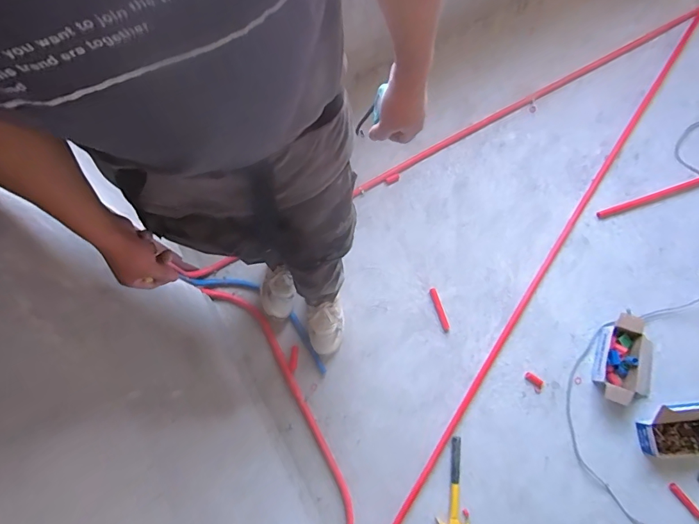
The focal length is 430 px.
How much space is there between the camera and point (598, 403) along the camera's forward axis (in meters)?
1.356

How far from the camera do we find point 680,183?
1.534 meters

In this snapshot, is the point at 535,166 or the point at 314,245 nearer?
the point at 314,245

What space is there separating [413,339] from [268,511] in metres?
0.696

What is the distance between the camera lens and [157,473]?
0.532 meters

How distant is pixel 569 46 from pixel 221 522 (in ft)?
6.617

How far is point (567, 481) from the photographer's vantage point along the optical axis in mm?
1313

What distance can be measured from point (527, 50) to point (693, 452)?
1533 mm

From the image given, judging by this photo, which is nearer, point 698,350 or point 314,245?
point 314,245

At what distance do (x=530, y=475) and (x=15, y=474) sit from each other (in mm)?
1359

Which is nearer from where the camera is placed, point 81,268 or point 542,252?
point 81,268

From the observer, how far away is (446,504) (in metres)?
1.291

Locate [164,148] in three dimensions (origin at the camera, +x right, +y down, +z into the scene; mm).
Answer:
(-167, -102, 381)

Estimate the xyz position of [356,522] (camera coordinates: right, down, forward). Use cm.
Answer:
(2.1, 78.0, 127.5)

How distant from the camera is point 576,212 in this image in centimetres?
149.7

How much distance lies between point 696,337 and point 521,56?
120.8cm

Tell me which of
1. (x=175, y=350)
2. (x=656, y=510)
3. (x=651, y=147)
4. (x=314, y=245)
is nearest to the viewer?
(x=314, y=245)

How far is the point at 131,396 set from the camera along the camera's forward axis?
565 millimetres

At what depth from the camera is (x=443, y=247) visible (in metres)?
1.478

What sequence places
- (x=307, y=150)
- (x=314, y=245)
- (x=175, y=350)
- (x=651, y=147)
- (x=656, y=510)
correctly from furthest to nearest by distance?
1. (x=651, y=147)
2. (x=656, y=510)
3. (x=175, y=350)
4. (x=314, y=245)
5. (x=307, y=150)

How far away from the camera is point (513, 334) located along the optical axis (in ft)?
4.693

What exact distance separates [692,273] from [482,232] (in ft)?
2.369

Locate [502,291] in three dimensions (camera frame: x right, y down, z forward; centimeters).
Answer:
(51.6, 10.1, 144.4)
